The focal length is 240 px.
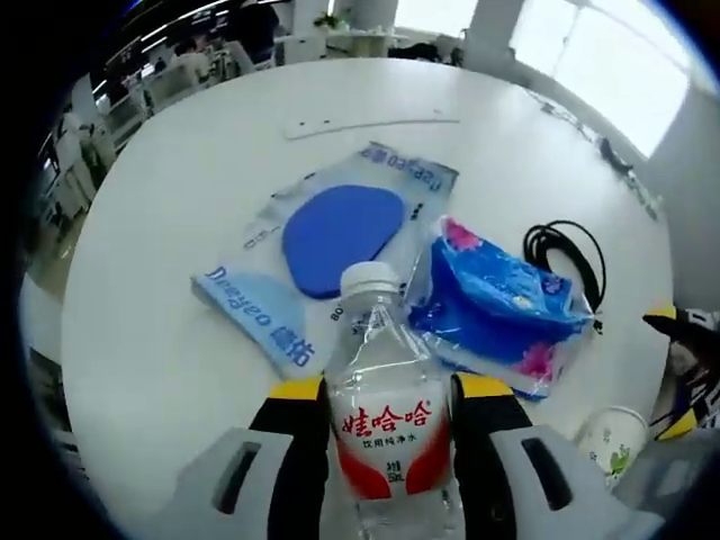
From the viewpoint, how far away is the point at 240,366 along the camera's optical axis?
0.126 meters

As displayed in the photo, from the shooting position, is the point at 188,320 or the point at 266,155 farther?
the point at 266,155

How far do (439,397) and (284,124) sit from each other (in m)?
0.357

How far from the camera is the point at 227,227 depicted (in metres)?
0.174

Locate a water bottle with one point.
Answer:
[387, 422]

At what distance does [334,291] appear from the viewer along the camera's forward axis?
0.149m

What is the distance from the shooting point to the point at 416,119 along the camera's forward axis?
12.03 inches

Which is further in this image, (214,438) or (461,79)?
(461,79)

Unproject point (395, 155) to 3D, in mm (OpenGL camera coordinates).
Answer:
(12, 119, -215)

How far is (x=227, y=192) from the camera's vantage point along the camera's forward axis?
0.193m

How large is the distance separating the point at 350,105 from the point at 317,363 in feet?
1.231

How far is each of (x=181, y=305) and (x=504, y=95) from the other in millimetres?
974

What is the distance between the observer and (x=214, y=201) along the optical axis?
0.611 feet

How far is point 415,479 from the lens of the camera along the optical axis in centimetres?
7.0

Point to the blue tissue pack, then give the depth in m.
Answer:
(495,304), 0.138 m

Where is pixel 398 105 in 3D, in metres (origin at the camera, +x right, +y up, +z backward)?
(0.027, 0.292, -0.331)

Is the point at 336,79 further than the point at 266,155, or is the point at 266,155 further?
the point at 336,79

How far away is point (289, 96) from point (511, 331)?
49.2cm

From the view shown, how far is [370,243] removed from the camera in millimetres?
168
